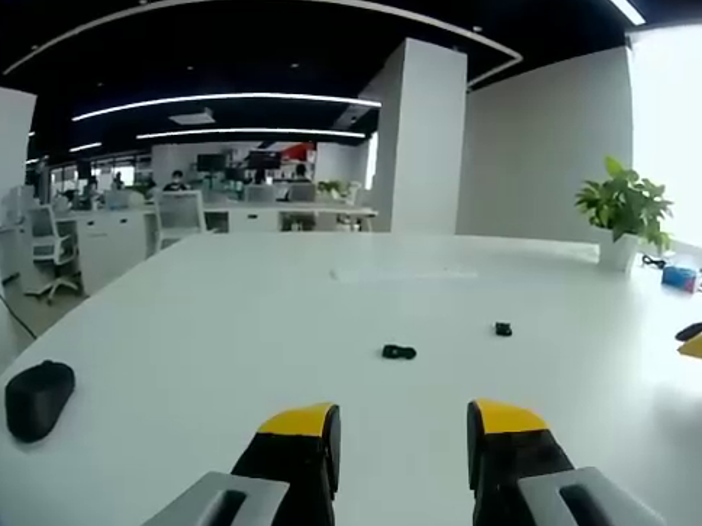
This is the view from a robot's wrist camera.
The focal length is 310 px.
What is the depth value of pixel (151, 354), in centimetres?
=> 25.8cm or so.
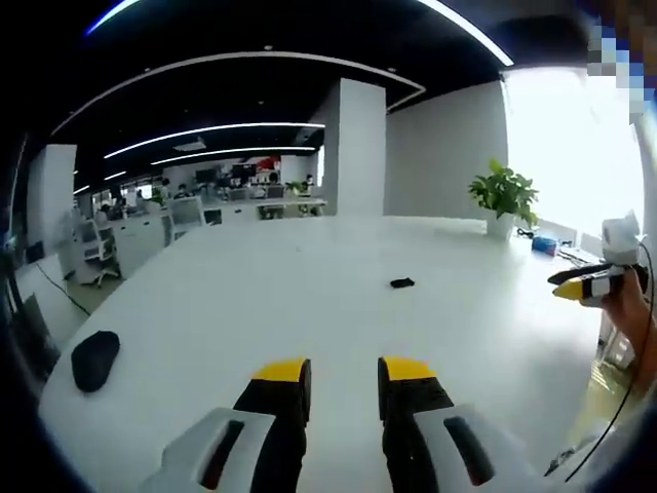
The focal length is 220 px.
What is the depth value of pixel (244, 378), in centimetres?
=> 16.3cm or so.
